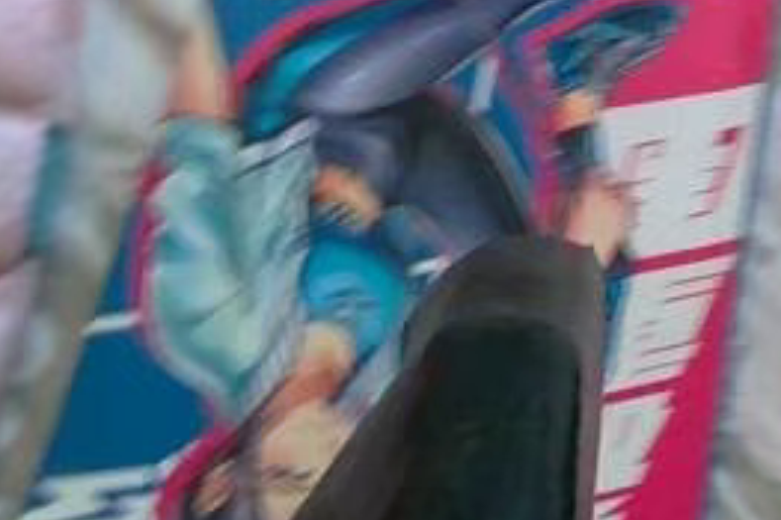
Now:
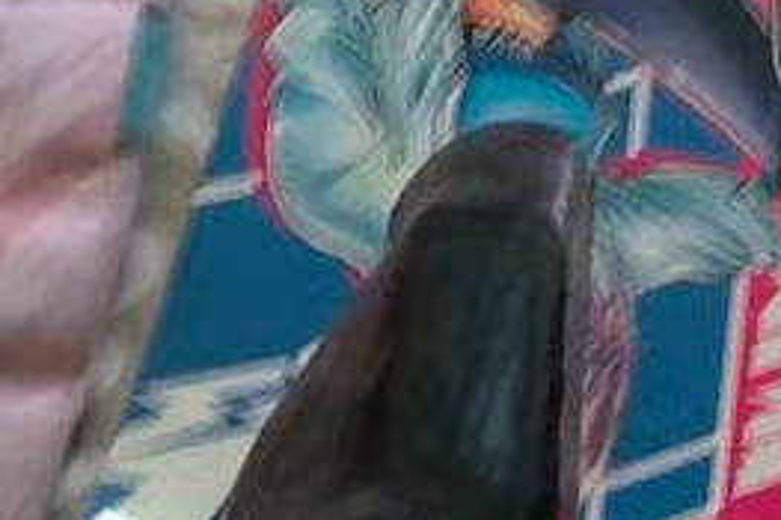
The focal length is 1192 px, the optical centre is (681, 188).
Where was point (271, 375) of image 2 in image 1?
[137, 479]
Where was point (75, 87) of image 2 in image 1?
out of view
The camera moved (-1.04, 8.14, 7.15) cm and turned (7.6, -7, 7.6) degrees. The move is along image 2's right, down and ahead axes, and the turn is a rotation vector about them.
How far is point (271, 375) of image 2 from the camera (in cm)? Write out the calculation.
Same point in image 1: (137, 479)
Lens distortion: small
Without the rotation = (137, 479) rotated by (-7.6, 7, -7.6) degrees = (337, 697)
Parallax in y = 697 - 375 = 322 px
Pixels from centre = 697 - 188 = 509 px
Depth = (focal length × move down - pixels from centre × move ahead) / parallax = (1192 × 8.14 - 509 × 7.15) / 322 = (9702.88 - 3639.35) / 322 = 6063.53 / 322 = 18.8 cm
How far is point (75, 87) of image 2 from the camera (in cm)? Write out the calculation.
Same point in image 1: out of view, so can't triangulate
Estimated depth ≈ 22.5 cm
